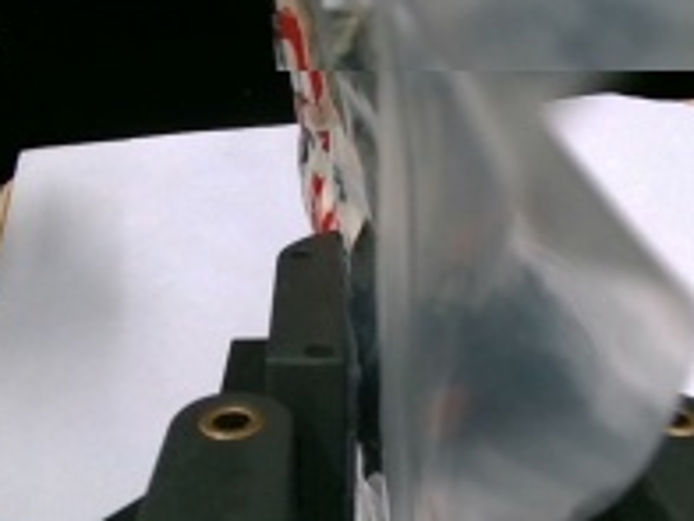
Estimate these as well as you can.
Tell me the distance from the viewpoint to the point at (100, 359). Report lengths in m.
0.326 meters, roughly.

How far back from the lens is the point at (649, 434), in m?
The point at (649, 434) sits about 0.068 meters away.

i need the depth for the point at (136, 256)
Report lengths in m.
Depth: 0.380 meters.

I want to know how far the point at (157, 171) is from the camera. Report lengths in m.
Looks like 0.441 meters.

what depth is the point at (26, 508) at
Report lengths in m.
Roughly 0.271 meters from the viewpoint.

